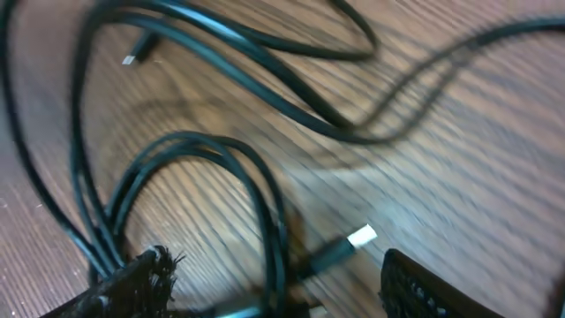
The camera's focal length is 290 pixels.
In three-dimensional space, how far apart are point (x=113, y=34) and point (x=202, y=145)? Answer in inches.
4.4 in.
Which is the more distant of point (x=415, y=219) and point (x=73, y=268)?
Point (x=73, y=268).
Checking: how far is point (x=113, y=34) from my camera right now? Answer in inches.
7.9 in.
How far away does point (x=177, y=212) sit from the point where this was shot? Answer in inches.
6.3 in.
What depth would a depth sensor at the camera report for point (x=491, y=57)? Answer in inches.
6.0 in.
How much is the distance from point (x=415, y=219) to point (x=177, y=212)? Answer in inches.
4.9 in.
Give me the depth of point (x=34, y=215). Answer in inches.
6.9 in.
